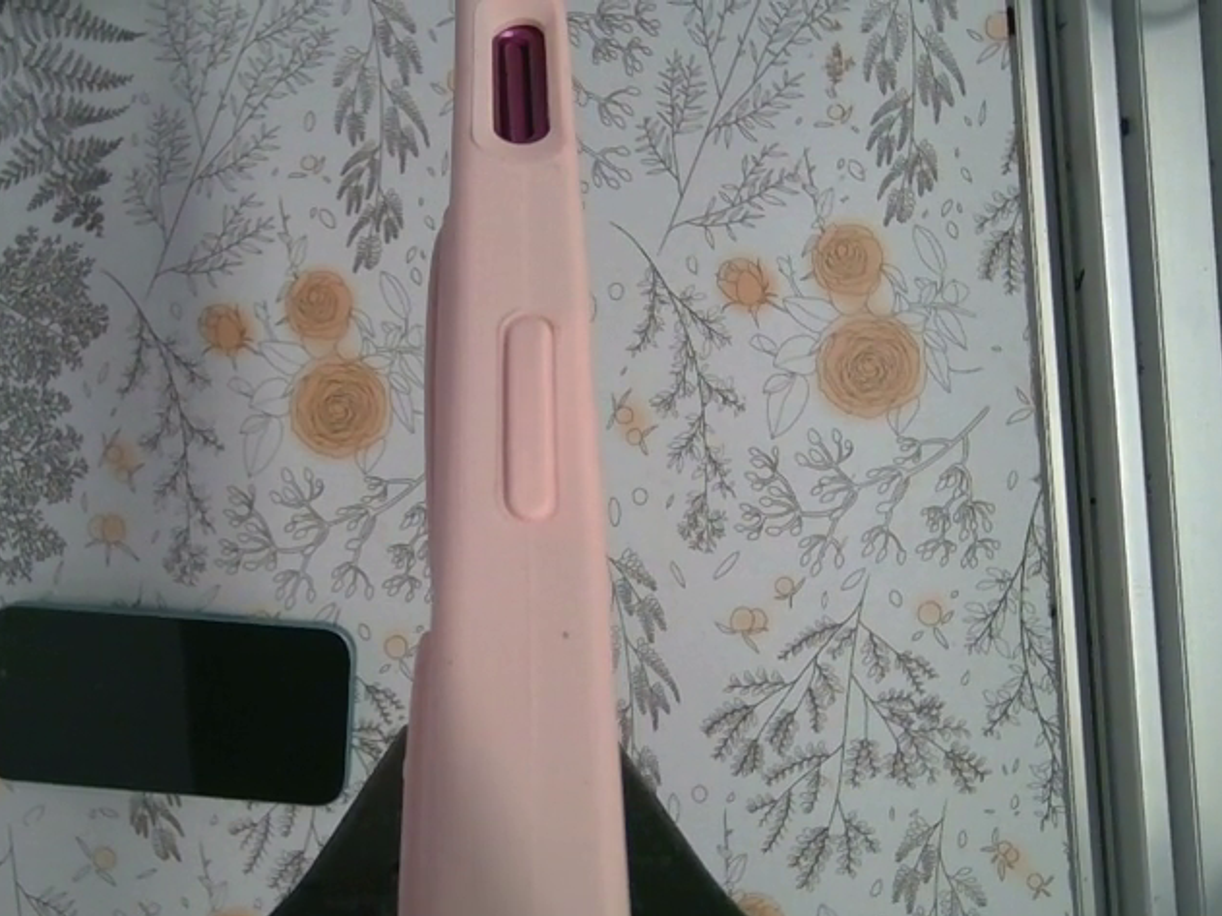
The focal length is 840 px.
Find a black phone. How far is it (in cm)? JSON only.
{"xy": [140, 702], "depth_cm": 32.6}
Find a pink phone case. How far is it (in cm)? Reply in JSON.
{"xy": [512, 822], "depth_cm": 5.2}
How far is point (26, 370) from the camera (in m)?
0.338
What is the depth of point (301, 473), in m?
0.330
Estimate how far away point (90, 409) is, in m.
0.336
